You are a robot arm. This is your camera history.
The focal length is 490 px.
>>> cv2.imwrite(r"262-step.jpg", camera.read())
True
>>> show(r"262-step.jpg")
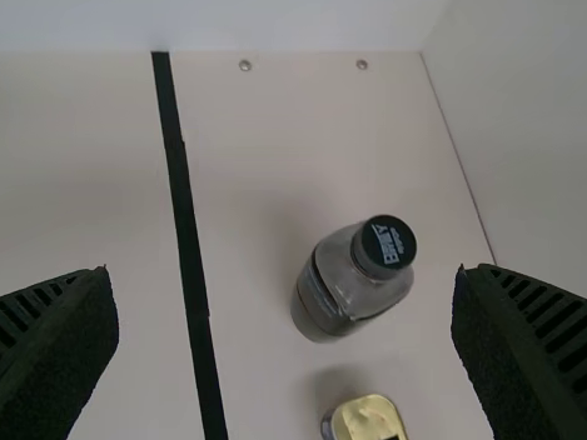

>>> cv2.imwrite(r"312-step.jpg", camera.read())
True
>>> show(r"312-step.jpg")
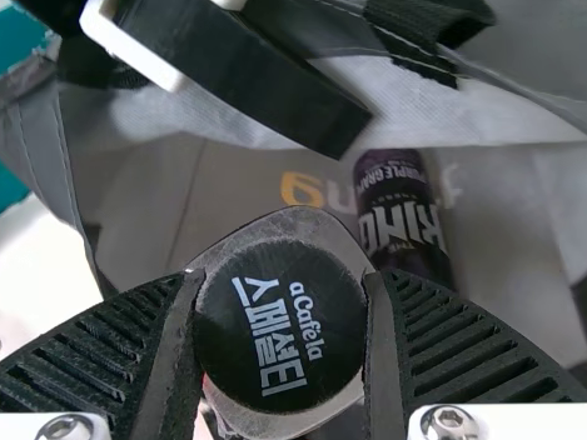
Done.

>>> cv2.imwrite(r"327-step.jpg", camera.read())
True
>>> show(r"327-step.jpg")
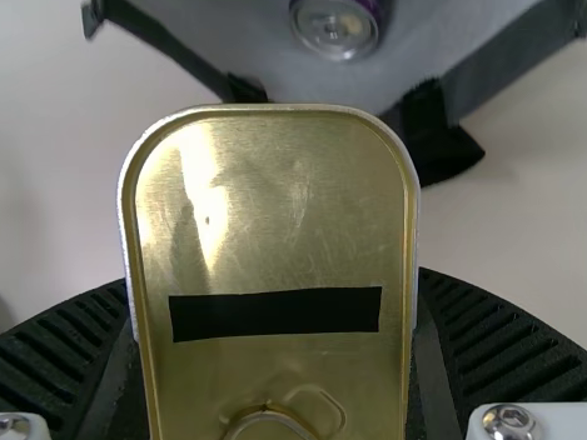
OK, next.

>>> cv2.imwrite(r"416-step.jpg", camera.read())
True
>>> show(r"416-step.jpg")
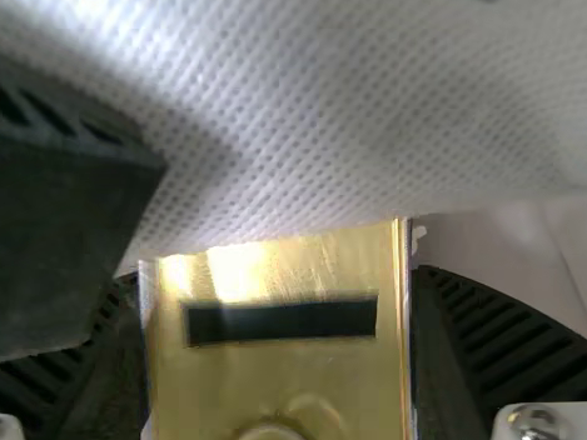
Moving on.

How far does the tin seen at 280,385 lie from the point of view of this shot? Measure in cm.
Looks like 9.5 cm.
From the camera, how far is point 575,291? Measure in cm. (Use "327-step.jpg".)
It's roughly 25.7 cm from the lens.
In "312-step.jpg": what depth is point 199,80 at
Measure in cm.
Roughly 15.9 cm.
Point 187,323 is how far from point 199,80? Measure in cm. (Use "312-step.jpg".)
8.9 cm
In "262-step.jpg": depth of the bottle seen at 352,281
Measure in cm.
I'd estimate 32.3 cm.
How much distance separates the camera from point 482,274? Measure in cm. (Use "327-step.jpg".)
Its depth is about 26.8 cm.
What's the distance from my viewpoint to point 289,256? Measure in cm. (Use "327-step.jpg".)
9.4 cm from the camera.
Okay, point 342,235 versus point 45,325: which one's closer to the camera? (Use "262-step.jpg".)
I'd say point 45,325.
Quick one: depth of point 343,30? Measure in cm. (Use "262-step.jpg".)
56.7 cm.
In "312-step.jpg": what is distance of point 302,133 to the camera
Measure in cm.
Estimated at 17.5 cm.
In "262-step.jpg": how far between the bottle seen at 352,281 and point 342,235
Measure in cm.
I get 3.5 cm.
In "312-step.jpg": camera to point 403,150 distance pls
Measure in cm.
Its depth is about 35.7 cm.
